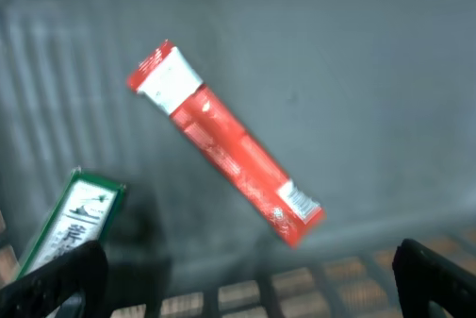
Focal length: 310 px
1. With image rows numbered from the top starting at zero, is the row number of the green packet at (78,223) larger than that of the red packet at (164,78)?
Yes
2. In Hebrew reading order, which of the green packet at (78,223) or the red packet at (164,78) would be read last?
The green packet
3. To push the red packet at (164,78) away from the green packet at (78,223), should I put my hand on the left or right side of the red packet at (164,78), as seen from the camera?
Left
